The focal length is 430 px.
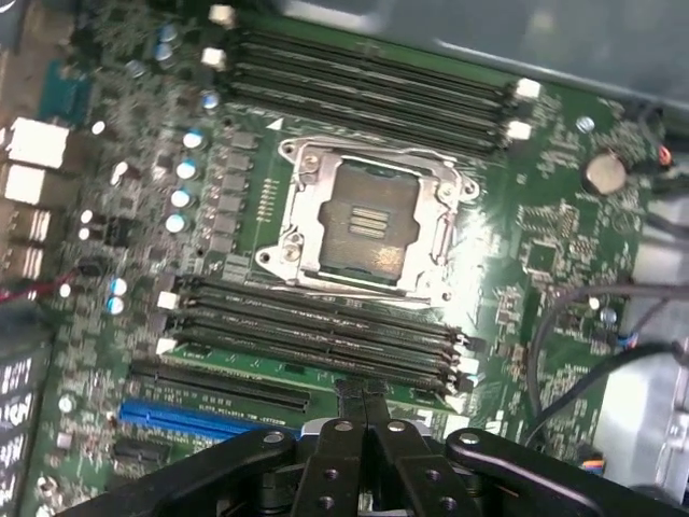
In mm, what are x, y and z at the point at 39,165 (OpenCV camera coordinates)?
(-132, -42, 181)

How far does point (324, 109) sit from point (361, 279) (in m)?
0.086

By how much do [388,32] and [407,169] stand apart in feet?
0.225

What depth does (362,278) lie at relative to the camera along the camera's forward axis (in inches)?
8.41

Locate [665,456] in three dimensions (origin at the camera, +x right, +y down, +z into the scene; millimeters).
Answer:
(183, 109, 238)

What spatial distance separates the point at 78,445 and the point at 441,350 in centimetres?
19.1

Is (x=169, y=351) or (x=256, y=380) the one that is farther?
(x=256, y=380)

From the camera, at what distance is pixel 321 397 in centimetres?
21.6

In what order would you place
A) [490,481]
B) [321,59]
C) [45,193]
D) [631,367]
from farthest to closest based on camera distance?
[631,367] → [321,59] → [45,193] → [490,481]

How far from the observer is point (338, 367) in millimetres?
214

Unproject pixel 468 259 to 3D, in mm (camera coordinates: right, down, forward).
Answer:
(64, -2, 218)

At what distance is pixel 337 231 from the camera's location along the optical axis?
0.211 meters

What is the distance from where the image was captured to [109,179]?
0.209 m

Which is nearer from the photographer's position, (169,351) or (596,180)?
(169,351)

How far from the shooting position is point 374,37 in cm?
21.2

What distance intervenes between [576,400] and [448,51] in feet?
0.627

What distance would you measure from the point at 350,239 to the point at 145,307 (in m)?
0.108

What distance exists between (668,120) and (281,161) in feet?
0.663

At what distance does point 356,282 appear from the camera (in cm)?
21.4

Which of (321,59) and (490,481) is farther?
(321,59)

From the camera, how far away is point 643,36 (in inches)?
6.61

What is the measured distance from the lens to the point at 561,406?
0.706ft

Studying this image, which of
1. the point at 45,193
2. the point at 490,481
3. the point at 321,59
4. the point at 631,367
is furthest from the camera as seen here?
the point at 631,367
